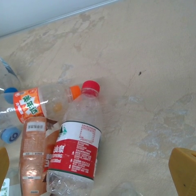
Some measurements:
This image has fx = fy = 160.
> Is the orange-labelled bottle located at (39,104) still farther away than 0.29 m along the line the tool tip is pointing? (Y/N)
N.
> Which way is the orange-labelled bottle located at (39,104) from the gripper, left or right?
Left.
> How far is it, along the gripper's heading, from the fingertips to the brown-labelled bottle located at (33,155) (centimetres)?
9.4 cm.
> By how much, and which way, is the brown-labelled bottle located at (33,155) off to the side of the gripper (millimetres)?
Left: 77 mm.
